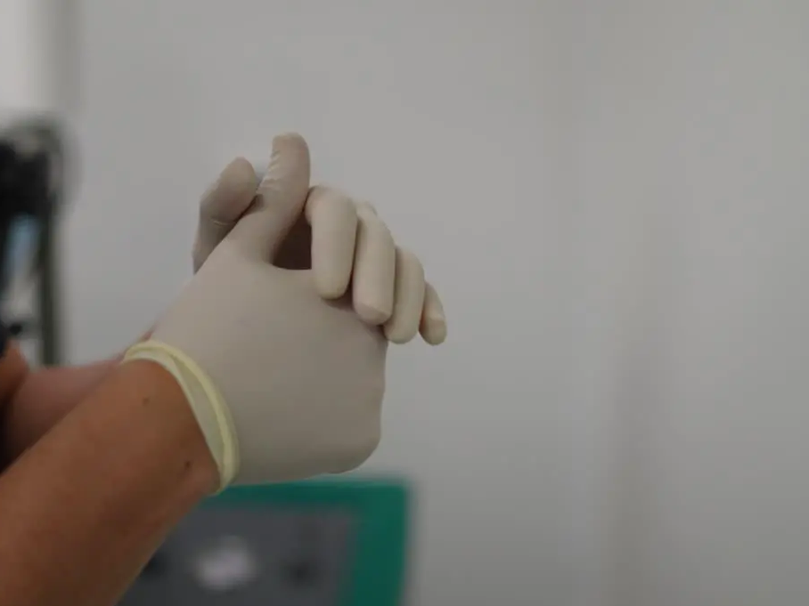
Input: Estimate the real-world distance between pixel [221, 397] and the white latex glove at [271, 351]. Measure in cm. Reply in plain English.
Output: The actual distance between pixel [221, 397] and the white latex glove at [271, 351] is close to 3.7 centimetres.
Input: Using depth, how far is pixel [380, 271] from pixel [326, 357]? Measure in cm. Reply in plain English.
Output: Straight-line distance, pixel [380, 271] to pixel [326, 357]: 4.6 centimetres.
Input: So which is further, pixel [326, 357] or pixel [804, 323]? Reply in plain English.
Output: For pixel [326, 357] versus pixel [804, 323], the deeper object is pixel [804, 323].
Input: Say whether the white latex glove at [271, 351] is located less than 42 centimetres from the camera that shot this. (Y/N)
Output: N.
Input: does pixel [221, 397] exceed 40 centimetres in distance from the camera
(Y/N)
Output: Y.
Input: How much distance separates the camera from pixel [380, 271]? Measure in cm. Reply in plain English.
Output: The camera is separated from pixel [380, 271] by 56.4 centimetres.
